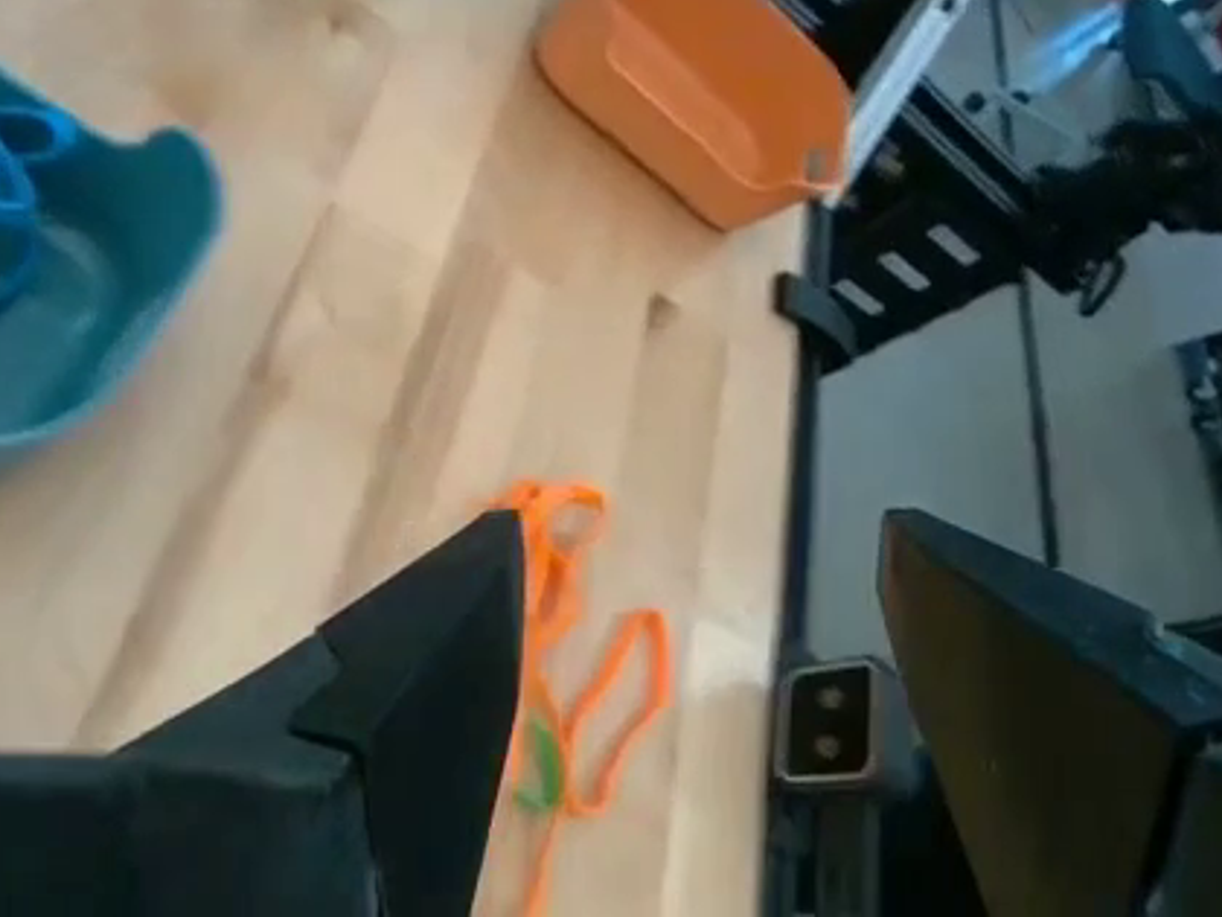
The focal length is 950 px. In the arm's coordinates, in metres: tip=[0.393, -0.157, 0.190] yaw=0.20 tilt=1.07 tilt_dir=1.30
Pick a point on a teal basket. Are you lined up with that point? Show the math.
Teal basket: pixel (129, 193)
Going straight down, the gripper lands at: (170, 783)
Gap right in the image ≈ -0.055 m
Gap up in the image ≈ 0.140 m
Image right, in the arm's axes = (cos(yaw), sin(yaw)) = (cos(0.20), sin(0.20)) = (0.980, 0.199)
Image up, in the arm's axes = (-sin(yaw), cos(yaw)) = (-0.199, 0.980)
Move = gap right × image right + gap up × image up = -0.055 × (0.980, 0.199) + 0.140 × (-0.199, 0.980) = (-0.082, 0.126) m
New position = tip + move = (0.393, -0.157) + (-0.082, 0.126) = (0.311, -0.031) m
Length of the move = √((-0.082)² + 0.126²) = 0.150 m
Lined up (within 0.02 m)? 0.150 ≥ 0.02, so no
